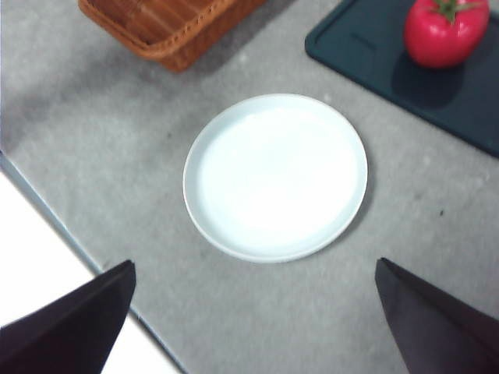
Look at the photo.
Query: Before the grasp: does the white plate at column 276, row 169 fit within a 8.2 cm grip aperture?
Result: No
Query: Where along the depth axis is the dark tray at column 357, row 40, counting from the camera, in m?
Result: 0.42 m
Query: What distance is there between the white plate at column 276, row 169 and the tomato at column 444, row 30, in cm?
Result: 21 cm
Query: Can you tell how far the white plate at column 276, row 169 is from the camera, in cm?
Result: 37 cm
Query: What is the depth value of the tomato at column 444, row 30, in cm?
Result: 33 cm
